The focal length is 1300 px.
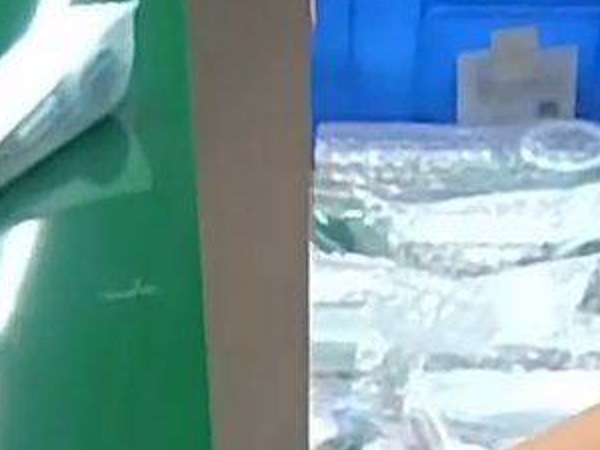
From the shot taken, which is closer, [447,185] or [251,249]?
[251,249]

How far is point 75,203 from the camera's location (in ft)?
3.184

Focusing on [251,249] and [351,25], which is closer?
[251,249]

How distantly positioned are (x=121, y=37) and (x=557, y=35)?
11.68 inches

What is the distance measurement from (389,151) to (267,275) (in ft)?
0.917

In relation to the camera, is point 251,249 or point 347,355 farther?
point 347,355

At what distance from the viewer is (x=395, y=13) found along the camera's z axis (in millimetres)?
842

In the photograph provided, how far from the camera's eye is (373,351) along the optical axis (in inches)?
24.90

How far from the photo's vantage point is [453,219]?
0.781m

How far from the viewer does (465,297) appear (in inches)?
25.91

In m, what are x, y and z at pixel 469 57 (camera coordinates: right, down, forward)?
(0.114, -0.113, 0.875)

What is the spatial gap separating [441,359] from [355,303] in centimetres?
6.5

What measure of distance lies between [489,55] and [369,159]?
0.131m

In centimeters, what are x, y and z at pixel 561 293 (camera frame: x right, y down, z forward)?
(13.8, 3.6, 68.9)

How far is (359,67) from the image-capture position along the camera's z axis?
88.1cm

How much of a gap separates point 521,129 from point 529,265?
0.469 feet

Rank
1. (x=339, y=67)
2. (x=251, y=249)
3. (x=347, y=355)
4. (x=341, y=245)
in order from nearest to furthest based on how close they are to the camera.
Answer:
(x=251, y=249)
(x=347, y=355)
(x=341, y=245)
(x=339, y=67)

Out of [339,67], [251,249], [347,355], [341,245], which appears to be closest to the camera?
[251,249]

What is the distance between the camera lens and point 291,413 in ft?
2.000

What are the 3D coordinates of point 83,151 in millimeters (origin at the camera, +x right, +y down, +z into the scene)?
(-158, -54, 942)

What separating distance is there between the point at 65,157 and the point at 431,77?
10.48 inches

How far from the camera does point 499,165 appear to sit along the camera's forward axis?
2.664 ft

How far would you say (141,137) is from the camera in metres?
0.980
